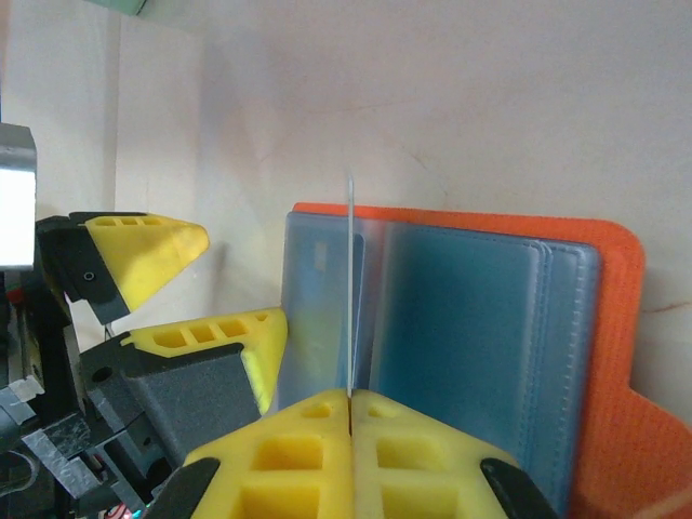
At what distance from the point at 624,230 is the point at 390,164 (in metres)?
0.077

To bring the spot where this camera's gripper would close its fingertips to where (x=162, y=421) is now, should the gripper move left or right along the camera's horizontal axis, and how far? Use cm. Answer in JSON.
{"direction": "left", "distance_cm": 6.1}

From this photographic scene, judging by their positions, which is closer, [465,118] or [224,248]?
[465,118]

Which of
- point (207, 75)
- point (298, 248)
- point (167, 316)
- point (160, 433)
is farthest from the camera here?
point (167, 316)

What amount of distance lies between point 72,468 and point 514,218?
0.546ft

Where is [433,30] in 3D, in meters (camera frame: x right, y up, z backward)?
(0.027, 0.070, -0.129)

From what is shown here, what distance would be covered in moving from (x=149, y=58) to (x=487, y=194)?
0.439 meters

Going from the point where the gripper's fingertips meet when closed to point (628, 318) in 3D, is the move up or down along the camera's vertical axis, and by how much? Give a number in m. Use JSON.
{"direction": "up", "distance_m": 0.022}

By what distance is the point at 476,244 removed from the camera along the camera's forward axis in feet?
0.358

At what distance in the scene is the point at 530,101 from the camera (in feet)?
0.343

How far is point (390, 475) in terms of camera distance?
0.060m

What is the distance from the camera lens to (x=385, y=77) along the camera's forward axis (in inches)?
5.78

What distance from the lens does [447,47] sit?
0.125 meters

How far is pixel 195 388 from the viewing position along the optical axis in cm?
14.2

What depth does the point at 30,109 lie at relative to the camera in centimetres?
55.0

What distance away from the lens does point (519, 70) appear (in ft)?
0.350

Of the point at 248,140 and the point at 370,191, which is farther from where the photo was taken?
the point at 248,140

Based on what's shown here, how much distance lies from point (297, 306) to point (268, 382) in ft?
0.106

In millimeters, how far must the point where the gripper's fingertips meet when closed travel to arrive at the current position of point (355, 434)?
23

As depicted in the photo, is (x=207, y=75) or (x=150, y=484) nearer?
(x=150, y=484)

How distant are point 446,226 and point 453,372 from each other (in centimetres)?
4.0

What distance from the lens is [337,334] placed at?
153 mm

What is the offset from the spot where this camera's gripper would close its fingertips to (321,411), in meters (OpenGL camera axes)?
(-0.006, 0.004, 0.012)

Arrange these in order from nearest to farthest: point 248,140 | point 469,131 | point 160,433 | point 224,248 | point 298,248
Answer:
point 469,131 < point 160,433 < point 298,248 < point 248,140 < point 224,248

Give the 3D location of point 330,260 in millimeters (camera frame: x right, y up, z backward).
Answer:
(-5, 0, -156)

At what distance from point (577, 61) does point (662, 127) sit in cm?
2.5

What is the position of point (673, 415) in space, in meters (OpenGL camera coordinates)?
(0.062, -0.030, -0.080)
